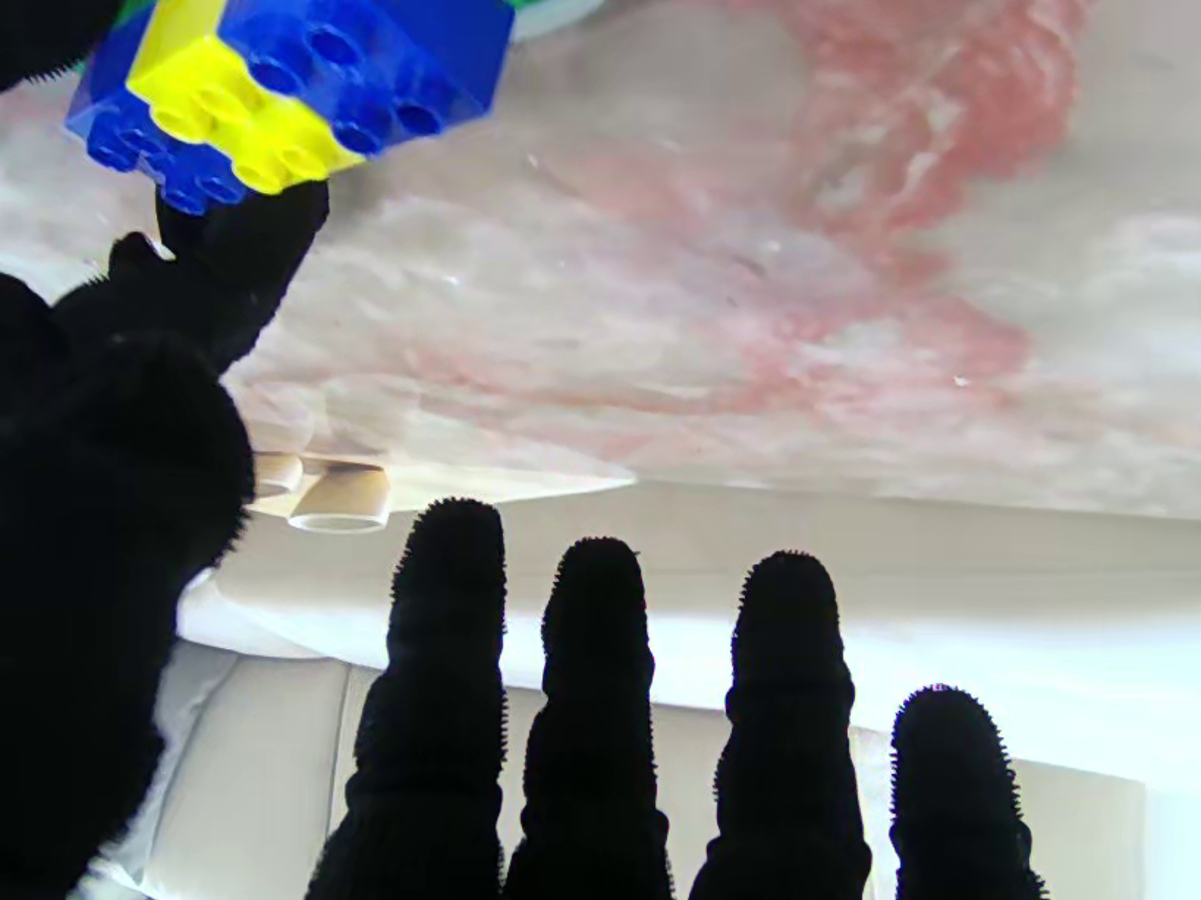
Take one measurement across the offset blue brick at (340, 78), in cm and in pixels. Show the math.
True size ~ 3.9 cm
Endpoints: (255, 78), (497, 78)
Apparent size = 497 - 255 = 242 px
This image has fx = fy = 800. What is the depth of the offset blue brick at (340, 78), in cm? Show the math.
Distance from the camera = focal length * true size / apparent size = 800 * 3.9 / 242 = 12.9 cm
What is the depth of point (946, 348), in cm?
25.9
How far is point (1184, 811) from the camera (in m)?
0.33
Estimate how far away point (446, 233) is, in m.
0.25
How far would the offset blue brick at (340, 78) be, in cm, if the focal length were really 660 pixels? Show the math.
Distance from the camera = focal length * true size / apparent size = 660 * 3.9 / 242 = 10.6 cm
